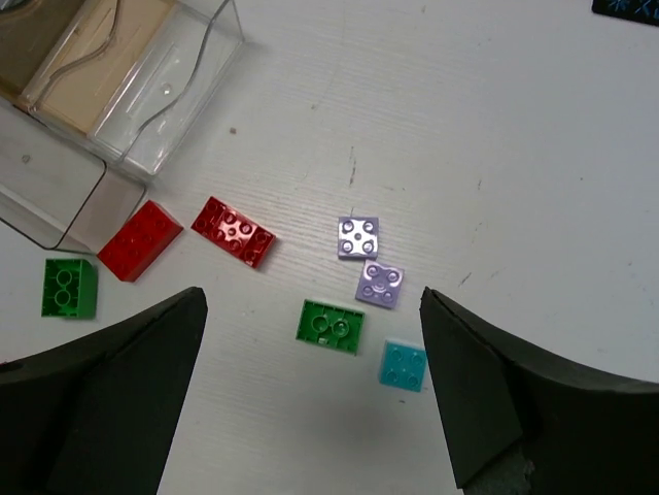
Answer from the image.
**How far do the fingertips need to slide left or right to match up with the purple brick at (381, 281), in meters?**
That's 0.045 meters to the right.

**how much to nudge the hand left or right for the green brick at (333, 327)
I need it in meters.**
0.008 meters to the right, approximately.

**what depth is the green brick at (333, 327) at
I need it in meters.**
0.307 meters.

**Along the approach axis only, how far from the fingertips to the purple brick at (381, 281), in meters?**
Roughly 0.099 meters.

